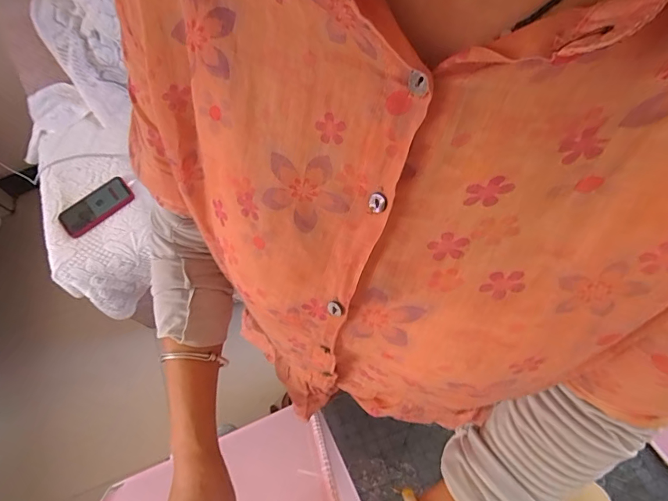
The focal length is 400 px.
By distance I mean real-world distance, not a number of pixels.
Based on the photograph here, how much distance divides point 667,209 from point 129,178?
1021 millimetres

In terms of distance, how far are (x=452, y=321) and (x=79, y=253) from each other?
93.4 centimetres

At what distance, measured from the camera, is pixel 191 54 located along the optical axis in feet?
0.66

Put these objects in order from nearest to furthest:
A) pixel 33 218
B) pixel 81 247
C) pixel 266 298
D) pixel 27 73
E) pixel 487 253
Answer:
pixel 487 253 → pixel 266 298 → pixel 81 247 → pixel 27 73 → pixel 33 218

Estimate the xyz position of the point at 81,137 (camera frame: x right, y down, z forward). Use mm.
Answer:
(-662, -296, 1023)

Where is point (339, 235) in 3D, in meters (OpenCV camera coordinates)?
(0.003, -0.008, 0.215)

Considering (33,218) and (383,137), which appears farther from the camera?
(33,218)

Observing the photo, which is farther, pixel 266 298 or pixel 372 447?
pixel 372 447

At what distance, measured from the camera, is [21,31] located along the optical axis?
1.05m

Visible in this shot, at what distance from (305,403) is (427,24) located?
1.266ft

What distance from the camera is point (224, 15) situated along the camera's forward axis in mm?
189

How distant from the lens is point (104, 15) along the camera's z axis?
1.00 metres

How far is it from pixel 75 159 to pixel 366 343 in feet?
3.42

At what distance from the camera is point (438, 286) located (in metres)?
0.21

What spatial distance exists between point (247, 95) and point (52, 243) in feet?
3.02

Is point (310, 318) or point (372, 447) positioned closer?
point (310, 318)

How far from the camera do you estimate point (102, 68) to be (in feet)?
3.47

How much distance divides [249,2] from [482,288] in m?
0.17

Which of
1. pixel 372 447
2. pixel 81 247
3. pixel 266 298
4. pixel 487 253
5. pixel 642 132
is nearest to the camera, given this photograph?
pixel 642 132

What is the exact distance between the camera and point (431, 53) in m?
0.16

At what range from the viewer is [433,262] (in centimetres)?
20.1

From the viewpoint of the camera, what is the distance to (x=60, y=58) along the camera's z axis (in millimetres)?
1038

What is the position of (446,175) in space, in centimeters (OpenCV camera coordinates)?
(4.9, -3.3, 17.9)
